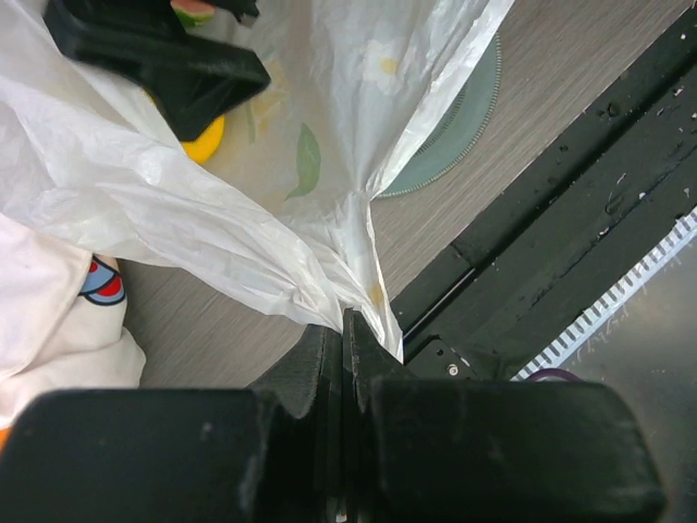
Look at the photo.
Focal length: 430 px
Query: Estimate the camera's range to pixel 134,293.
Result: Approximately 38.1 cm.
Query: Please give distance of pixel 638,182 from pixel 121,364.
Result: Approximately 49.6 cm.
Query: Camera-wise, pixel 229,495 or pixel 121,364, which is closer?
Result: Pixel 229,495.
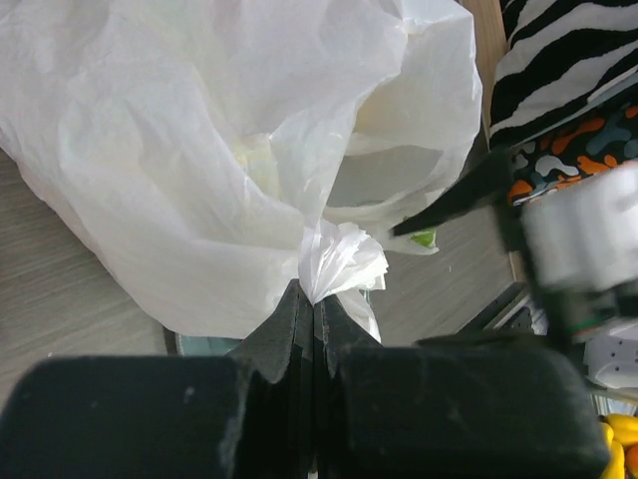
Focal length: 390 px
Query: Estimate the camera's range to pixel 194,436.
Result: Approximately 3.0 cm.
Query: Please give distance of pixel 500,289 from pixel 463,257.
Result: Approximately 13.1 cm.
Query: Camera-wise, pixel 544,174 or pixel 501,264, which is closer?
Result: Pixel 544,174.
